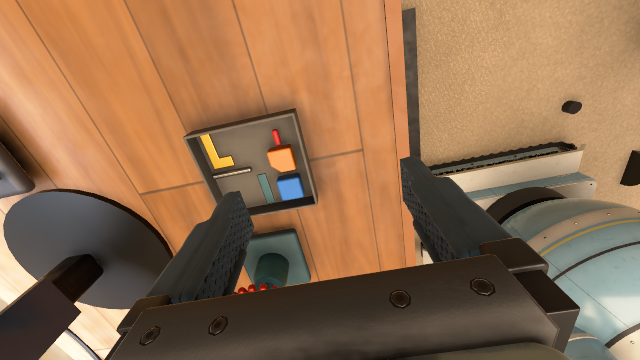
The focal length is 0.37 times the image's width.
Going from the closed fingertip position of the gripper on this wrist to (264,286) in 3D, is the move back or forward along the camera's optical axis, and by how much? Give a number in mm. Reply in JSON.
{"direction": "forward", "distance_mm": 184}

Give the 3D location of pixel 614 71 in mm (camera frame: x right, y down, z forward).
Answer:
(1170, -431, 1000)

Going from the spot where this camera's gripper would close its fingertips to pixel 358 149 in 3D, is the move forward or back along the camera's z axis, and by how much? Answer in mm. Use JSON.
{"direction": "forward", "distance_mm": 215}

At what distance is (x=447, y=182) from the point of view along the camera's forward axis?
0.360ft

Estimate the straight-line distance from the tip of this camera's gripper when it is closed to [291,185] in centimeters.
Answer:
21.4

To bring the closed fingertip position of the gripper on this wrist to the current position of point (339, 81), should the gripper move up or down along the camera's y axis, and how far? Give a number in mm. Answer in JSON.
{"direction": "up", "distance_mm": 136}

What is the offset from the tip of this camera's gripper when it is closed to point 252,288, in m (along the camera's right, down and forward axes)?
(-0.091, 0.136, 0.183)

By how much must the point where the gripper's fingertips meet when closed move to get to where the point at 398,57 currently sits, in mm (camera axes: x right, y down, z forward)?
(95, -159, 155)

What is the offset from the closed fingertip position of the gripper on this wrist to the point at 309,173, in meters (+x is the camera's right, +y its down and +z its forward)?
(-0.016, -0.018, 0.196)

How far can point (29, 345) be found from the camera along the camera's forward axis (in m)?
0.331

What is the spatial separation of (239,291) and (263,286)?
0.110 feet

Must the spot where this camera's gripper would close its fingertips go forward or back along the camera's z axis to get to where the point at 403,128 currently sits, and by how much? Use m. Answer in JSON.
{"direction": "forward", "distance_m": 0.196}

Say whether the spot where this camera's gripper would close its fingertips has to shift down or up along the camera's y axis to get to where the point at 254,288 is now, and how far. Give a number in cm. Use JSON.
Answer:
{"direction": "down", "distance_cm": 13.7}

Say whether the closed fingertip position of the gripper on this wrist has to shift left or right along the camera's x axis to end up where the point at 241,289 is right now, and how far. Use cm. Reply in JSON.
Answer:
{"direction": "left", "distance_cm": 10.7}

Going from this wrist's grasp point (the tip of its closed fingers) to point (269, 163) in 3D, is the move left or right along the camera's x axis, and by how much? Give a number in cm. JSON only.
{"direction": "left", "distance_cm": 7.5}

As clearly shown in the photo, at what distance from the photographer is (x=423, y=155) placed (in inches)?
45.86

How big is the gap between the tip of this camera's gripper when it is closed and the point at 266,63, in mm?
235

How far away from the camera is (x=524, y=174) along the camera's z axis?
1.053 meters
